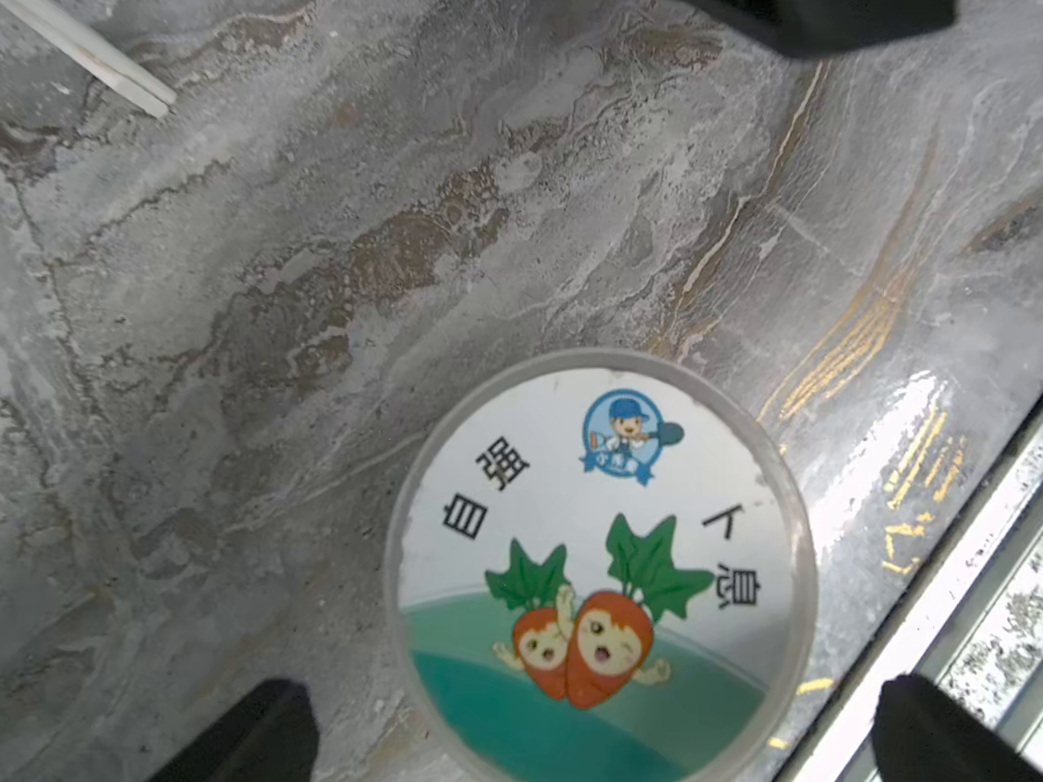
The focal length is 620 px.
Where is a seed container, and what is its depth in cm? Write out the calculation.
Location: (599, 585)
Edges: (402, 488), (796, 685)
Size in pixels = √((796 − 402)² + (685 − 488)²) = 441 px
Physical size ≈ 8.2 cm
Depth = focal length × physical size ÷ size in pixels = 620 × 8.2 ÷ 441 = 11.5 cm
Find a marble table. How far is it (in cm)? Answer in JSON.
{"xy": [104, 326], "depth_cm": 21.7}
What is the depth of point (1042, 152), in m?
0.201
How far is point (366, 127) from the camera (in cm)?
21.6
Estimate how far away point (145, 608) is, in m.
0.210
